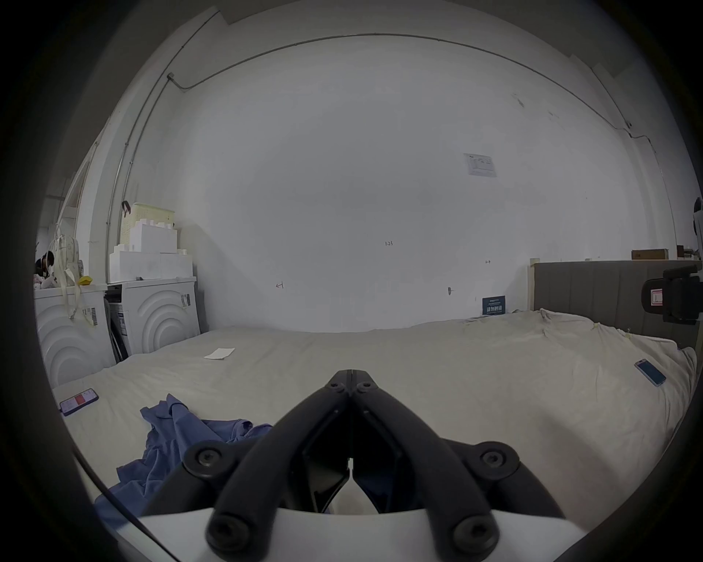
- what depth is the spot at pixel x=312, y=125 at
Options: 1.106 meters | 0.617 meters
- 1.106 meters
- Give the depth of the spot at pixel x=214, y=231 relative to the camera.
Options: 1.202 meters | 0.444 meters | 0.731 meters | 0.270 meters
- 1.202 meters
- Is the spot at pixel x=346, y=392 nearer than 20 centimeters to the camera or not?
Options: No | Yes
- Yes
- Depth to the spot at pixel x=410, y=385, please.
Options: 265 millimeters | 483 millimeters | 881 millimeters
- 483 millimeters
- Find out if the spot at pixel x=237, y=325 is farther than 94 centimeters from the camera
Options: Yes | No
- Yes
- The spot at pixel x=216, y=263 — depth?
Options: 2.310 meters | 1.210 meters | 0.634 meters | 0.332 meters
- 1.210 meters
